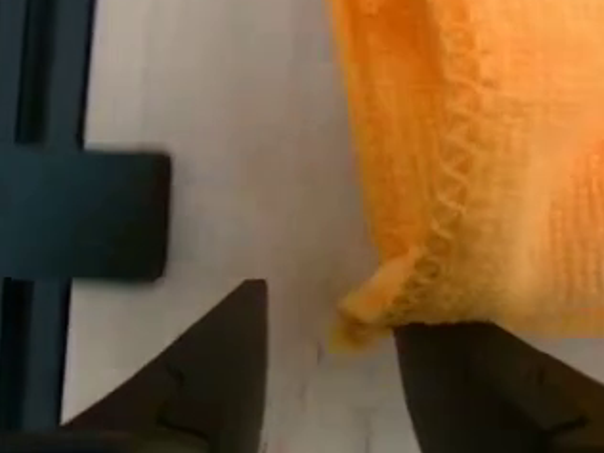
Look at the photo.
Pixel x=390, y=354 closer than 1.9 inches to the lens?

Nope.

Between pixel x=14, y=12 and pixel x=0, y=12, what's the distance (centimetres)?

0.3 centimetres.

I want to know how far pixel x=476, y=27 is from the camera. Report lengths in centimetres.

7.9 centimetres.

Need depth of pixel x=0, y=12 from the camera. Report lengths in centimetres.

11.4 centimetres.

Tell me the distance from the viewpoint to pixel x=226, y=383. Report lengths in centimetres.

6.9 centimetres.

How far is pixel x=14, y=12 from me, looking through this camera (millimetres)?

114 millimetres.

